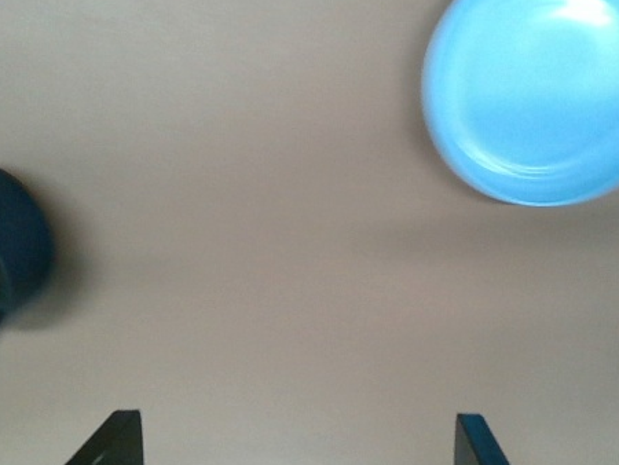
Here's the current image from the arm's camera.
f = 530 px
The arm brings its fingertips to the blue plate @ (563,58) by translating the gripper one hundred ninety-two millimetres to the right, one hundred sixty-seven millimetres up and two hundred seventy-eight millimetres forward.
